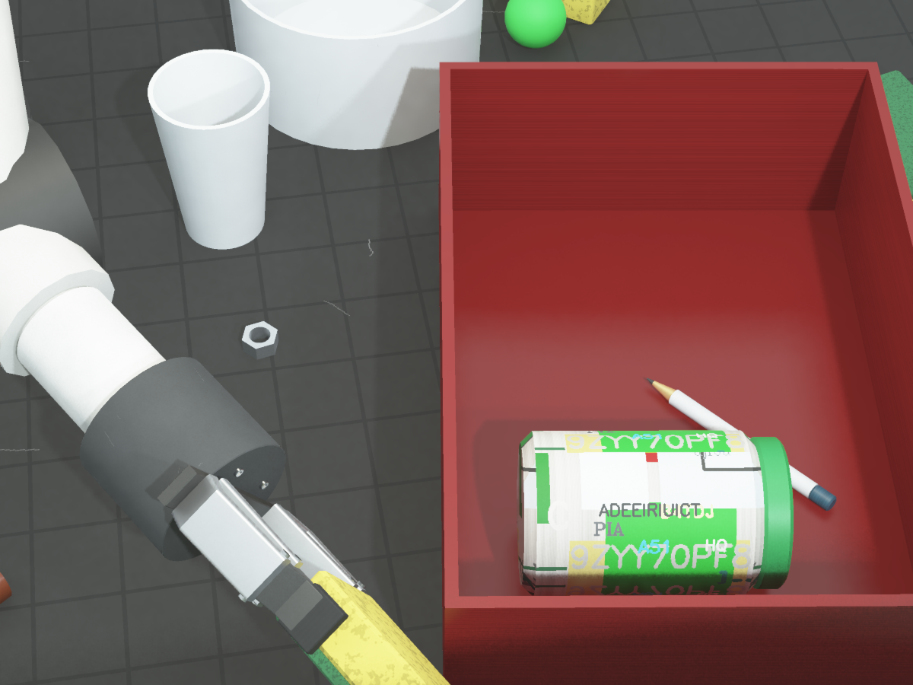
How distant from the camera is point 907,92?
3.852 feet

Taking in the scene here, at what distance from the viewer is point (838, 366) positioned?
1.06 metres

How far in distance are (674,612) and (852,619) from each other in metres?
0.08

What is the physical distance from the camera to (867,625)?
825mm

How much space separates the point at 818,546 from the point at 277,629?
0.971 ft

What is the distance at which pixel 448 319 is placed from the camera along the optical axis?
0.93 meters

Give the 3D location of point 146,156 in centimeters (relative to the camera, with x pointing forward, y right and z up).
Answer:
(117.8, -20.4, 12.2)

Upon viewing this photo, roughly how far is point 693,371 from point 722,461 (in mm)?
158

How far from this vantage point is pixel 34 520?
98.5cm

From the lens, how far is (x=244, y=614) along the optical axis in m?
0.95

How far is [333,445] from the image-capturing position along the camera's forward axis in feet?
3.35

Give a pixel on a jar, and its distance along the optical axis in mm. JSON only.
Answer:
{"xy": [653, 513], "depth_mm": 894}

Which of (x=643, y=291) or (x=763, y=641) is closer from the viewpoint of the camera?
(x=763, y=641)

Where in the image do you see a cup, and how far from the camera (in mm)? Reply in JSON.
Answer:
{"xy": [217, 154], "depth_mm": 1051}

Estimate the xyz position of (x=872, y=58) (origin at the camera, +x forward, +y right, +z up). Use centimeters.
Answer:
(125.2, 29.1, 19.8)

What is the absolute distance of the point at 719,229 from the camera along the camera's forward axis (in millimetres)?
1135

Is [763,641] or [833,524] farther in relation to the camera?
[833,524]

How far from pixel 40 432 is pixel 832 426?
1.492 ft

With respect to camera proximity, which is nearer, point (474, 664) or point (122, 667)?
point (474, 664)
